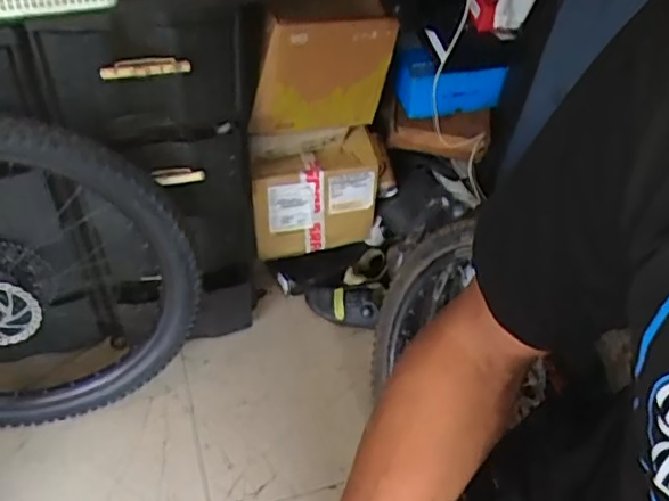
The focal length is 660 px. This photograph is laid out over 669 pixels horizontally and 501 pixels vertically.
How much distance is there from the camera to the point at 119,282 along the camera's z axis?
136.1cm

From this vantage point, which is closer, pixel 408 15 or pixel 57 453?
pixel 408 15

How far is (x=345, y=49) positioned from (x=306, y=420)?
776 mm

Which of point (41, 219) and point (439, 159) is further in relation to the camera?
point (439, 159)

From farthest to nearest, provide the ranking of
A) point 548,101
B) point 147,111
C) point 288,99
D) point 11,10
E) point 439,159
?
point 439,159 → point 548,101 → point 288,99 → point 147,111 → point 11,10

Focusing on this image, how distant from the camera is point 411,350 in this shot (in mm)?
444

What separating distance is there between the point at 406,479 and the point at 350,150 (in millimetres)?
1091

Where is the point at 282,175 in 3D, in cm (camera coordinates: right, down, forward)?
(-10.8, -15.3, 136.1)

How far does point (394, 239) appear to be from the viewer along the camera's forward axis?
157.7 cm

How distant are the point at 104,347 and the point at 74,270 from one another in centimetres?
33.0

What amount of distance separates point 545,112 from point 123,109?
32.62 inches

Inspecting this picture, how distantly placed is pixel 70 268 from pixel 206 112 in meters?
0.39

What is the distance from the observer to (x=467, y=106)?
4.629ft

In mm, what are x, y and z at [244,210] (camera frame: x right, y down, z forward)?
(-192, -86, 1413)

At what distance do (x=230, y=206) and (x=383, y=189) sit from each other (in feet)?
1.12

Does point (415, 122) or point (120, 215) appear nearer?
point (120, 215)

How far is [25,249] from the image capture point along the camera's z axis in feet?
3.91

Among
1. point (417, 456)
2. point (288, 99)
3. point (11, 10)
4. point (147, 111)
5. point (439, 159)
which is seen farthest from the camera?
point (439, 159)

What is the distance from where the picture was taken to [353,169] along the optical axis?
144.7 cm

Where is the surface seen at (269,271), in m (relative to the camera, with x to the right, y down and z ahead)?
(-0.166, 0.054, 1.690)

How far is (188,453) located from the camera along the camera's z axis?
134.9 cm

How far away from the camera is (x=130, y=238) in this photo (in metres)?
1.25

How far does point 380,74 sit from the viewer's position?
4.223ft
